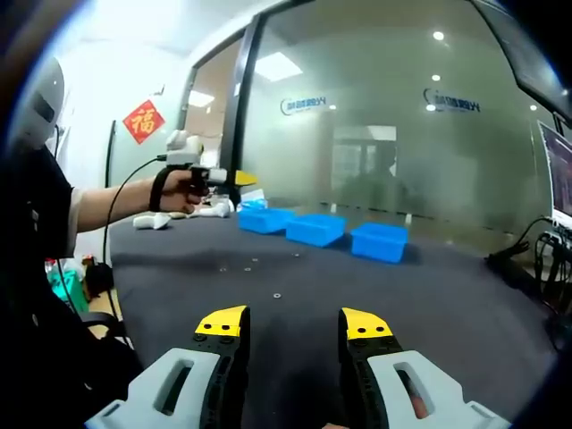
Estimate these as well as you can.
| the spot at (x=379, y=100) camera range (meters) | 0.565 |
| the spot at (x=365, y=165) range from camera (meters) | 0.645 |
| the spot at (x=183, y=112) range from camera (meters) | 1.424 |
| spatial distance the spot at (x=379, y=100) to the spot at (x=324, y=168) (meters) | 0.365 |
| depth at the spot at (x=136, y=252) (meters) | 0.288 |
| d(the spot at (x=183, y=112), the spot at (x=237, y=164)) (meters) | 1.175 |
